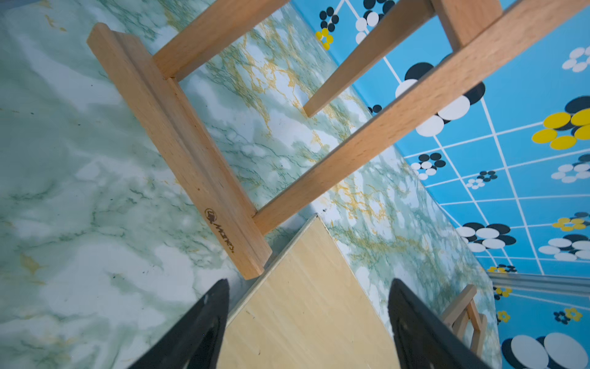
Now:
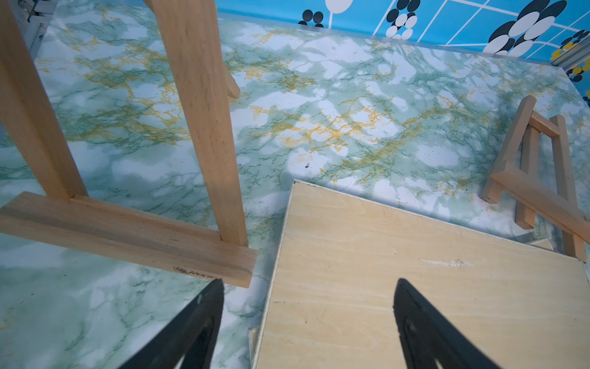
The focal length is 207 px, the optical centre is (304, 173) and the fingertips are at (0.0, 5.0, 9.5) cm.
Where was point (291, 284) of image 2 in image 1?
[268, 304]
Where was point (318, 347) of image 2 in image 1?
out of view
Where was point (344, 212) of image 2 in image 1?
[335, 273]
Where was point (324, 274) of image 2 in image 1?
[296, 317]
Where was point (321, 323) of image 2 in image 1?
[270, 365]
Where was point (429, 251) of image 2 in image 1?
[374, 361]
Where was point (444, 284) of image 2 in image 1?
out of view
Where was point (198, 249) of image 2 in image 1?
[234, 209]
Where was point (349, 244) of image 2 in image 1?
[327, 304]
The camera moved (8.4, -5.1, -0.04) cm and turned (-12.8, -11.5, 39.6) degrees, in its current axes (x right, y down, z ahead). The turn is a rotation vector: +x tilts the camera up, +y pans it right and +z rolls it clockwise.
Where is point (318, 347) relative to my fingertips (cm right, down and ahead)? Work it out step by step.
Match in image 1: out of view, so can't triangulate
Depth ≈ 20.9 cm
Right of the camera ≈ 1.4 cm
Down from the camera ≈ 16.5 cm
From the fingertips = (right, down, depth) − fingertips = (1.4, 16.5, 20.9) − (0.0, 5.0, 9.5) = (1.4, 11.5, 11.4) cm
Is that point where the fingertips would close? no
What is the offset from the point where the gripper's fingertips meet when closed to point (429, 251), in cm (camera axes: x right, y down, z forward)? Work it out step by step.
Match in image 1: (374, 361)
Lens distortion: small, but non-square pixels can throw off triangulation
Depth ≈ 26.5 cm
Right of the camera ≈ 16.0 cm
Down from the camera ≈ 9.4 cm
From the fingertips = (right, down, depth) − fingertips = (16.0, 9.4, 26.5) − (0.0, 5.0, 9.5) = (16.0, 4.4, 17.0) cm
Is that point where the fingertips would close? no
